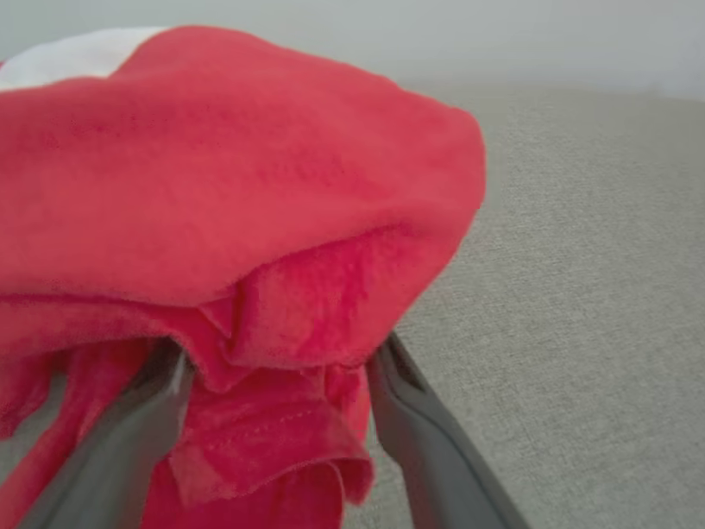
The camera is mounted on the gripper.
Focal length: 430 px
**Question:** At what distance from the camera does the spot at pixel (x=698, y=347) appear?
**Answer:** roughly 0.195 m

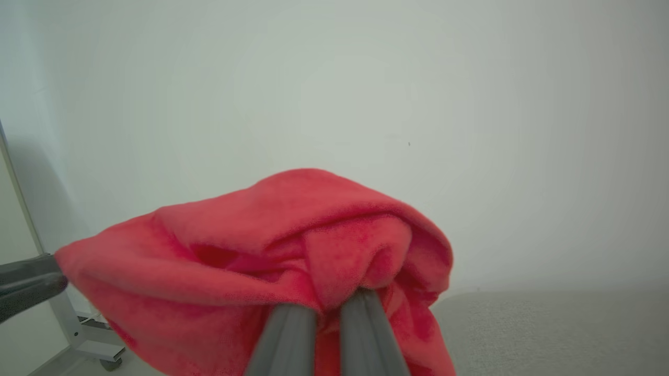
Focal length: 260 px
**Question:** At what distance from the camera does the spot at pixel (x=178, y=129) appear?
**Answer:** roughly 0.633 m

